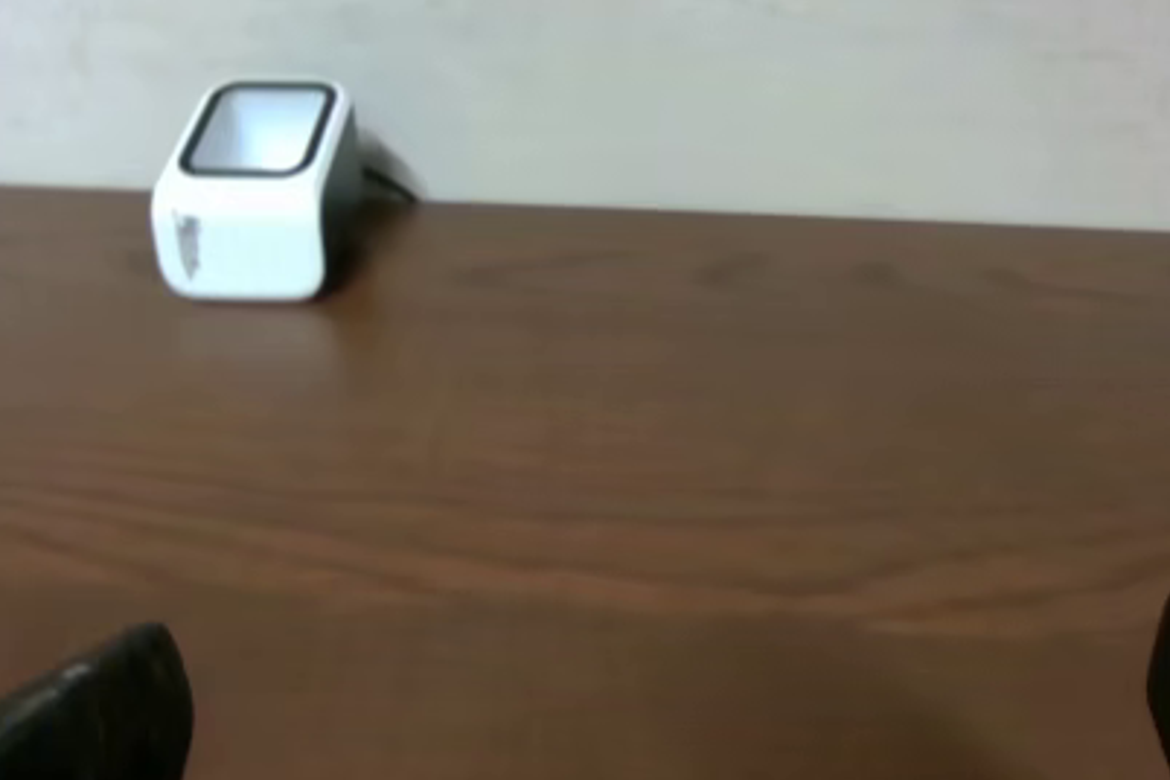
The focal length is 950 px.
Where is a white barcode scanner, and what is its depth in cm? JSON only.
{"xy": [260, 176], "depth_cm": 48.0}
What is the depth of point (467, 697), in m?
0.290
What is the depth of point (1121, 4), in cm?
53.3
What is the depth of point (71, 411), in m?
0.412
